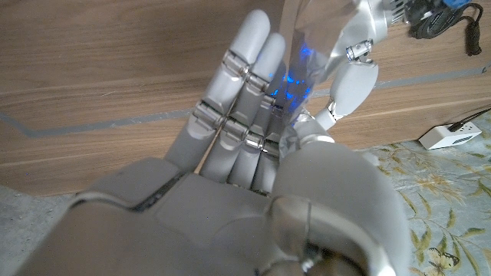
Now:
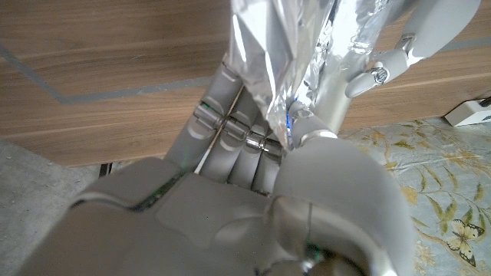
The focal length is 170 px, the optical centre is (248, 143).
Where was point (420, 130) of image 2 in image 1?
[396, 155]
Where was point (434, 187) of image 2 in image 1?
[409, 214]
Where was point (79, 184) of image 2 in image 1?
[50, 214]
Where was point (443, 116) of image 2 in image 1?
[417, 140]
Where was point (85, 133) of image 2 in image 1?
[56, 163]
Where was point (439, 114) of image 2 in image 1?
[414, 138]
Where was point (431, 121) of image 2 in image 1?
[406, 144]
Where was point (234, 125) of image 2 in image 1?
moved
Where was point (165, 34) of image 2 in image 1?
[135, 74]
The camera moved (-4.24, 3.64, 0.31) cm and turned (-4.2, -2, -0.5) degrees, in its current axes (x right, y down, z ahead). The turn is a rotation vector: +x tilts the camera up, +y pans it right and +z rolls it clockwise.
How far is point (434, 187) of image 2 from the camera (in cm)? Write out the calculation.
In image 1: (409, 214)
Lens distortion: small, but non-square pixels can throw off triangulation
Estimated depth: about 42.0 cm
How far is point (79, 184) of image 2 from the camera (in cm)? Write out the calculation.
In image 1: (50, 214)
Lens distortion: small, but non-square pixels can throw off triangulation
Estimated depth: about 59.2 cm
